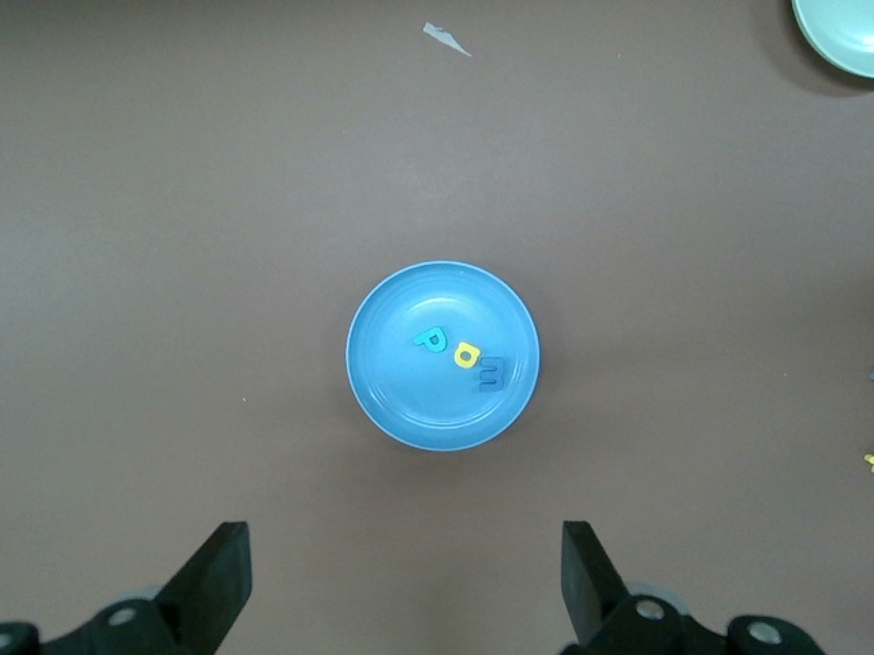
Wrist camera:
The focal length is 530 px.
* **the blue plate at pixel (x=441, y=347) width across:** 7.7 in
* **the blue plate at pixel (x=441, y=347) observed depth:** 21.8 in
